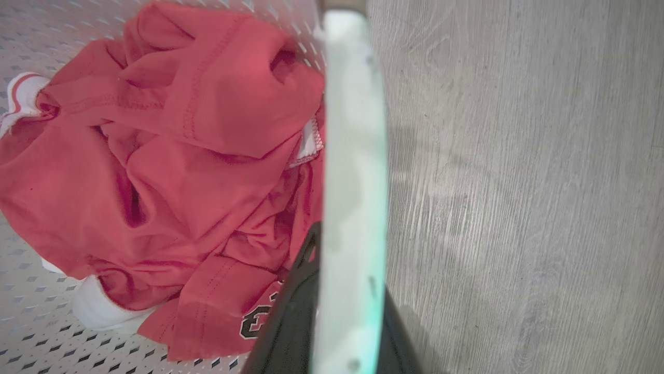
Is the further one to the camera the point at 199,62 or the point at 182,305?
the point at 182,305

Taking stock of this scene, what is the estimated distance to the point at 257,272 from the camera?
15.9cm

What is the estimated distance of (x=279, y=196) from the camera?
0.15 meters

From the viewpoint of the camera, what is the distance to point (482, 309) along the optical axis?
0.31 meters

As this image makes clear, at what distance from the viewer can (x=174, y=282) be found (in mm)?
160

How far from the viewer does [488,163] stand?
292 mm

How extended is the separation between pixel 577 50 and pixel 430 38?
16.4 centimetres

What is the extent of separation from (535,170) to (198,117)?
0.34 metres

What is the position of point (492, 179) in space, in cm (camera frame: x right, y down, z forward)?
(18.9, -0.5, 29.3)

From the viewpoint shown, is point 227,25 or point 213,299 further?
point 213,299

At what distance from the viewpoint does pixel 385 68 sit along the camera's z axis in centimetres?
29.9

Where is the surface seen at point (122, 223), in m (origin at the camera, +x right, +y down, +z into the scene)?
(-0.113, 0.021, 0.137)

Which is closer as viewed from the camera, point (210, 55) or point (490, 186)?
point (210, 55)

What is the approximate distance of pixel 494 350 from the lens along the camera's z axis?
1.018 feet

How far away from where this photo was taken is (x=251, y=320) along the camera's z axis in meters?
0.15

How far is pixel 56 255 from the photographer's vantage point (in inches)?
6.59

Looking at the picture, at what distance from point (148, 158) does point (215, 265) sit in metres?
0.07

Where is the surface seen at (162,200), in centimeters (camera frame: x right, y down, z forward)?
(-9.2, 0.9, 14.0)

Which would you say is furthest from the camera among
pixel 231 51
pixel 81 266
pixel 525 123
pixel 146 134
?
pixel 525 123

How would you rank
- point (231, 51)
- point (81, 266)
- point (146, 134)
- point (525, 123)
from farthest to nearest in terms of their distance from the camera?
point (525, 123) → point (81, 266) → point (146, 134) → point (231, 51)

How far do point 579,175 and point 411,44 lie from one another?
0.799 ft

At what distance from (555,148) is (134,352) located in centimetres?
42.6

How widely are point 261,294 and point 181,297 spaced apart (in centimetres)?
4.5
